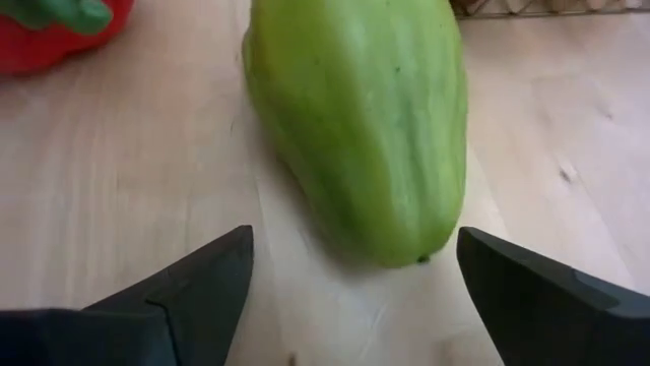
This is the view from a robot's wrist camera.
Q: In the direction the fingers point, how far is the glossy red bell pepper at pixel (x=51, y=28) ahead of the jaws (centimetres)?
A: About 2.5 centimetres.
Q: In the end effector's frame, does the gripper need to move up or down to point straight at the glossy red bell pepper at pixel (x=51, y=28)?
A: Move the gripper up.
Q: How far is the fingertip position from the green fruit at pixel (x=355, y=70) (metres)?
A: Close to 0.054 metres.
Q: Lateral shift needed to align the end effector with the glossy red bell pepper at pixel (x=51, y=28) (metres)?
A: Looks like 0.104 metres left.
